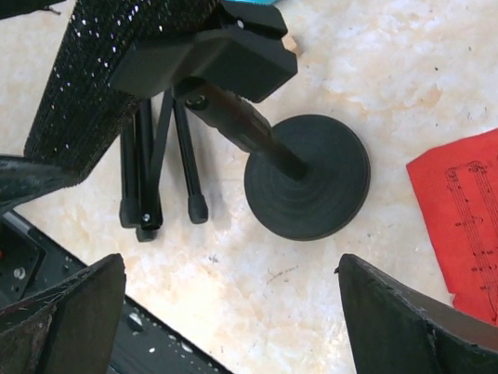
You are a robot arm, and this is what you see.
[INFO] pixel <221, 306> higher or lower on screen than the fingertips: Lower
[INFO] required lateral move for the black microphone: Left
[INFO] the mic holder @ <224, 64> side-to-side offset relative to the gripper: 0.3cm left
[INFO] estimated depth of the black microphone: 12.2cm
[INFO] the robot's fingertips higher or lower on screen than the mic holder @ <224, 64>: Lower
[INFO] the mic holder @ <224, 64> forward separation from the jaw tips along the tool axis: 6.5cm
